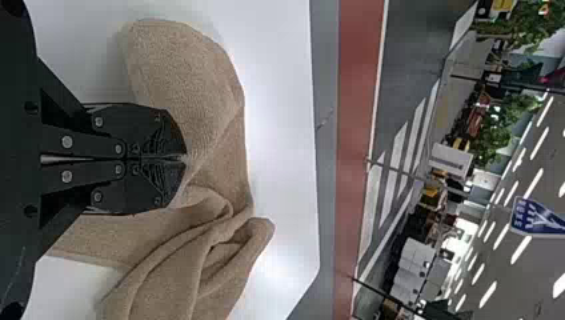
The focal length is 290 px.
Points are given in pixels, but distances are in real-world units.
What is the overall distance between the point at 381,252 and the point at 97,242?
7231 millimetres

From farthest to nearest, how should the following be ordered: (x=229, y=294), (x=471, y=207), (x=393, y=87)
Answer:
(x=471, y=207)
(x=393, y=87)
(x=229, y=294)

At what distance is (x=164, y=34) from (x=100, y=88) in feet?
0.244

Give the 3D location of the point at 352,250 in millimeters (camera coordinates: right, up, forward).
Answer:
(1104, -1442, 4557)

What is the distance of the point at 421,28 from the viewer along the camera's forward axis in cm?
384.1

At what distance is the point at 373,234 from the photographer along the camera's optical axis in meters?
5.397

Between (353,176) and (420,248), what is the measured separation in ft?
18.448

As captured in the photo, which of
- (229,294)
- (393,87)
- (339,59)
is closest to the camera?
(229,294)

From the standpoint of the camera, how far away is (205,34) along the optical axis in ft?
1.031

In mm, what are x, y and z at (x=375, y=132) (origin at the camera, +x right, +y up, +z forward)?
(1158, 328, 3612)

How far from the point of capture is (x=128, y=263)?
32.0 cm

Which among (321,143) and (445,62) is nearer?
(321,143)

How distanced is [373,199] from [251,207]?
441.6 centimetres

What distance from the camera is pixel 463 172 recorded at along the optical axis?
7.013m

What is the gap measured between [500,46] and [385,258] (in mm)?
6704

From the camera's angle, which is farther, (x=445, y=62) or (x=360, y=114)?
(x=445, y=62)

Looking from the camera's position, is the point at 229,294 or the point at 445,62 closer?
the point at 229,294

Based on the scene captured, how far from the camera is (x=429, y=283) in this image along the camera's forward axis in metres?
8.191

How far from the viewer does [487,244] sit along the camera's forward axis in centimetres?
802.5

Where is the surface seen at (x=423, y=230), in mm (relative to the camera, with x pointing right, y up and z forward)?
(4024, -2040, 8227)

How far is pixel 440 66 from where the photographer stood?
5.520 m

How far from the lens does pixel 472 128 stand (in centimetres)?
902.3

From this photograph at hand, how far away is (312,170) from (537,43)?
9.266m
